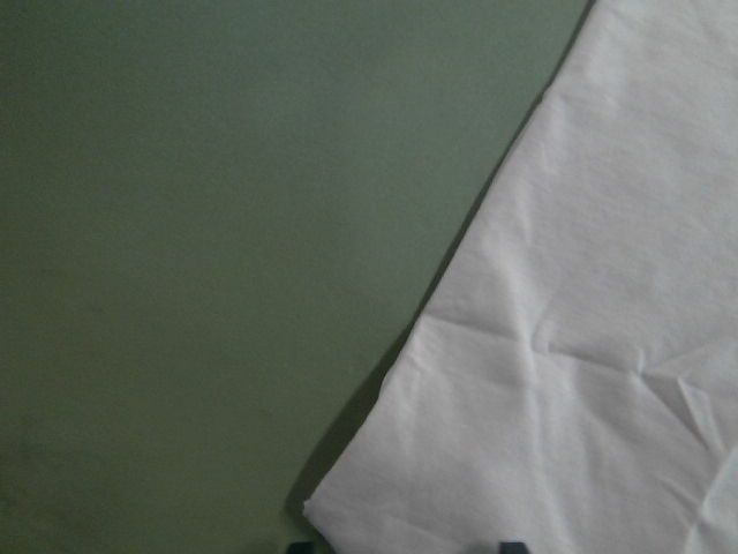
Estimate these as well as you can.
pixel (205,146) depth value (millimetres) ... 176
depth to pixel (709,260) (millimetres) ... 169
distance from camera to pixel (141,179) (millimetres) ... 175
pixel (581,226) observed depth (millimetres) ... 172
